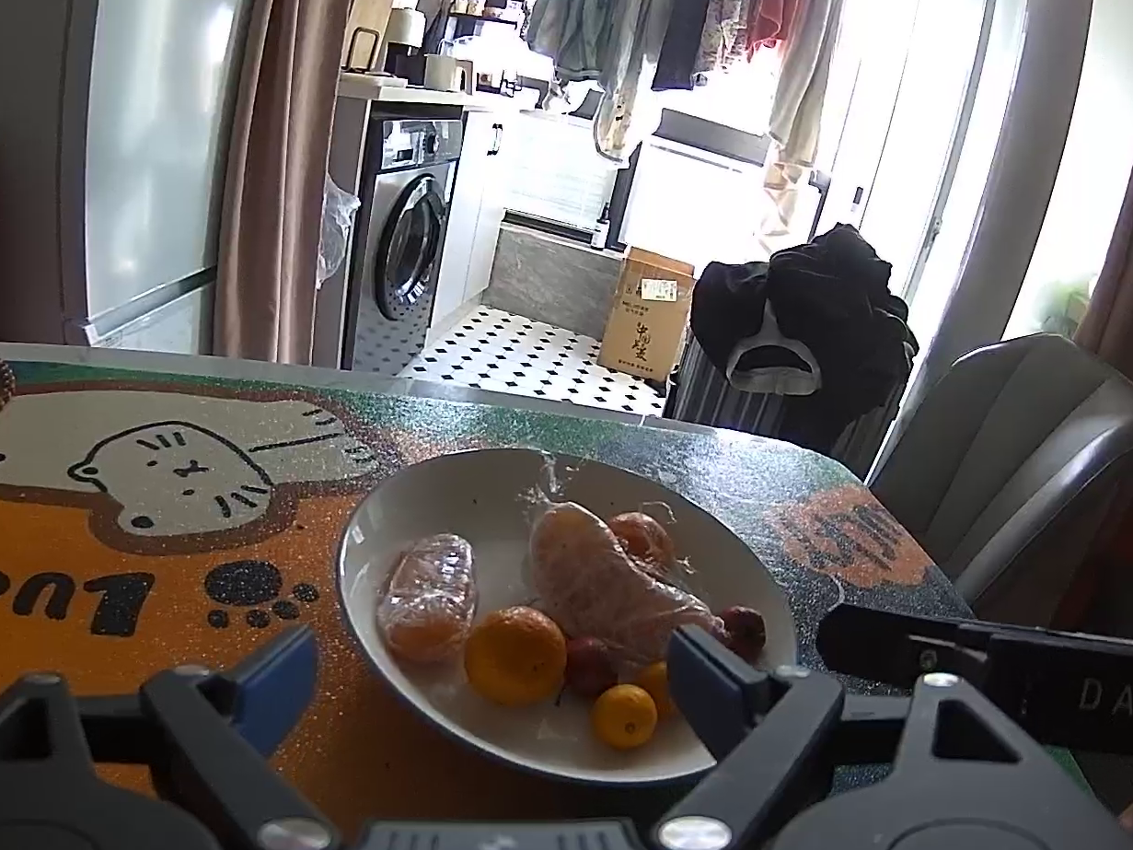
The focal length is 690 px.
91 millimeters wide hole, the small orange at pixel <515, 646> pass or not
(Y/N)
Y
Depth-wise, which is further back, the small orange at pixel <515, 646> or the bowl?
the bowl
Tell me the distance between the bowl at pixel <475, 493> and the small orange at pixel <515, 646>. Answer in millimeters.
117 millimeters
